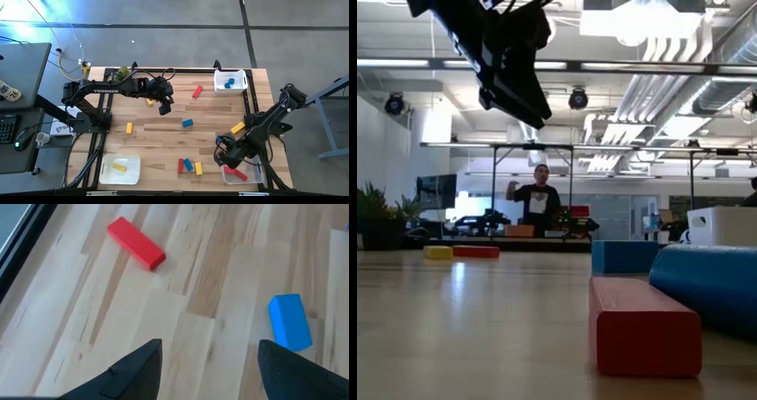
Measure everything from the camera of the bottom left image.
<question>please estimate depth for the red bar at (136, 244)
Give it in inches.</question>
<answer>13.1 in or so.</answer>
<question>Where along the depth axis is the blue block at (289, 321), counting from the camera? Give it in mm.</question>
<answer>Close to 256 mm.</answer>
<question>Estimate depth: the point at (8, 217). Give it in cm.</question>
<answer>Looks like 156.9 cm.</answer>
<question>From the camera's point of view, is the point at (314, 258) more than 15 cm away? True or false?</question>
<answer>true</answer>
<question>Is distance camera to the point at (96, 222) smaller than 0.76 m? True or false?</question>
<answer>true</answer>
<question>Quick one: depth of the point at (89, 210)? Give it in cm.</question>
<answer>About 38.0 cm.</answer>
